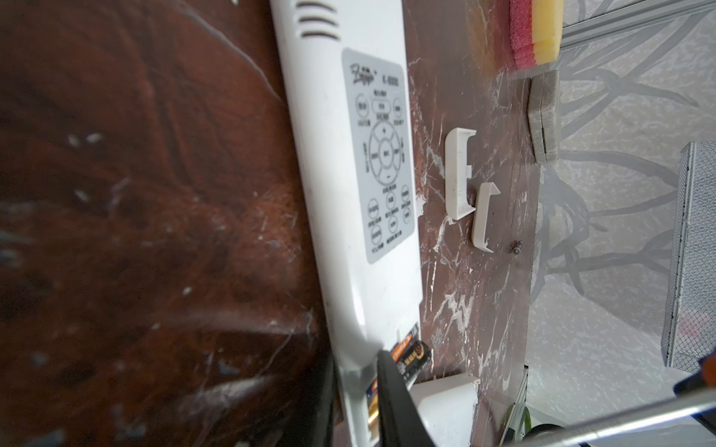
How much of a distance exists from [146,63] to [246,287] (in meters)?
0.05

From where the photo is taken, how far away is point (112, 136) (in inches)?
1.94

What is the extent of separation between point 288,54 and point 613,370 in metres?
0.79

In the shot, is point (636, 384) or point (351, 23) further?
point (636, 384)

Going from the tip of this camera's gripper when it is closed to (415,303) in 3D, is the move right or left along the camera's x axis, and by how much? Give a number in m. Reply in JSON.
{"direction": "right", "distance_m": 0.028}

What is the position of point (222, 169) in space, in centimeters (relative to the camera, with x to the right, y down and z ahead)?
(-3.5, -1.3, 6.5)

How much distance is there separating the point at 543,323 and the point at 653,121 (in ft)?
1.46

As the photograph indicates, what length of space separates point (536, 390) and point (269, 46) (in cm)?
82.6

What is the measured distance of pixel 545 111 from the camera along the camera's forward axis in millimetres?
369

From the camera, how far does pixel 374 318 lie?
0.300 feet

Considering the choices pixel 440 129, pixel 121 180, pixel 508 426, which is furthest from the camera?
pixel 508 426

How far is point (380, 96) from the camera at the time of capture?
0.275 feet

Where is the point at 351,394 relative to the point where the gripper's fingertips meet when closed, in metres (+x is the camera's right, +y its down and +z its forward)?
(-0.001, 0.008, -0.002)

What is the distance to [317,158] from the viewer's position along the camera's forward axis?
72 mm

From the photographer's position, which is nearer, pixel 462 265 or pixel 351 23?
pixel 351 23

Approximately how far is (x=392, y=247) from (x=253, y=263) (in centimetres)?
5.0

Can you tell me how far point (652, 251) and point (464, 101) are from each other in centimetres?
60.0

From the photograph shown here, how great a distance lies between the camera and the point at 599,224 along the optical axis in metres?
0.54

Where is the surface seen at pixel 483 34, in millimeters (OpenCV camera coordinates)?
(107, -149, 212)

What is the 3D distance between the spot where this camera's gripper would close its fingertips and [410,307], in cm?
3.5

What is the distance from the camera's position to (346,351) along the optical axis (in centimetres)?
8.8

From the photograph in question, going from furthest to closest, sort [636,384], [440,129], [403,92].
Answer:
[636,384] > [440,129] > [403,92]

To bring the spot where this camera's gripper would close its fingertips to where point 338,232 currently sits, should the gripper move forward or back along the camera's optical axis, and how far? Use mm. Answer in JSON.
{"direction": "back", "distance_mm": 17}

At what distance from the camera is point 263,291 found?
0.07 meters

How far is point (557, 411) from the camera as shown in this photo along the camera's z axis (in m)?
0.58

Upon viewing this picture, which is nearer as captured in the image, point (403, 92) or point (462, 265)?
point (403, 92)

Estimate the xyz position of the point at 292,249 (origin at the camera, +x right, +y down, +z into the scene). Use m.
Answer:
(-0.021, 0.008, 0.082)
